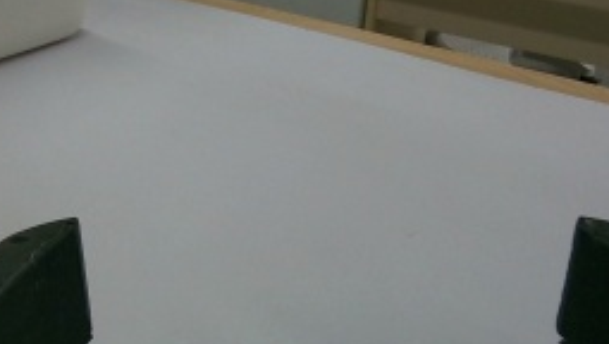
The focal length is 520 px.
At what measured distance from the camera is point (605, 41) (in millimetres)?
1294

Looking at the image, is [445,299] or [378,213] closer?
[445,299]

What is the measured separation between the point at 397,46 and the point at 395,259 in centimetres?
29.1

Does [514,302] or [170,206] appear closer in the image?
[514,302]

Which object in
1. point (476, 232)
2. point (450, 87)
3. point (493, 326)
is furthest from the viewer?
point (450, 87)

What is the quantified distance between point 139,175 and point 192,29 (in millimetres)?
238

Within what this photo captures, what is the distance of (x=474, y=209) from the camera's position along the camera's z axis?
10.30 inches

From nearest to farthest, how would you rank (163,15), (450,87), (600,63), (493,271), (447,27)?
(493,271) < (450,87) < (163,15) < (600,63) < (447,27)

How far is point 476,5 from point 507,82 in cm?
111.4

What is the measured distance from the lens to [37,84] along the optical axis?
0.354m

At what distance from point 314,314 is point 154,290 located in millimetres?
64

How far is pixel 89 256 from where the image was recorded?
21.3 cm

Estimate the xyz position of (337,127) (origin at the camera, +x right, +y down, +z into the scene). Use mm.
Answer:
(20, -27, 327)

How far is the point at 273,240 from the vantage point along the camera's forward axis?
0.231 metres

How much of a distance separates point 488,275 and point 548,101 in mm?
207

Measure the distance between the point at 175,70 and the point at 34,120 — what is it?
0.111 meters

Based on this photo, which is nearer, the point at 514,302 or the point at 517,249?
the point at 514,302

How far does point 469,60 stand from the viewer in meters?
0.470

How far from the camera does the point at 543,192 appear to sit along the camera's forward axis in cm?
27.8

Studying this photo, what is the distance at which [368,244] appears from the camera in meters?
0.233

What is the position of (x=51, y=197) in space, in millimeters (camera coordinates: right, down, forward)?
(-124, 12, 248)

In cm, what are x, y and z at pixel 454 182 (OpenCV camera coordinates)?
(8.0, 0.6, 28.2)

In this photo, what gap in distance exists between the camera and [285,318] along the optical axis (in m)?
0.193
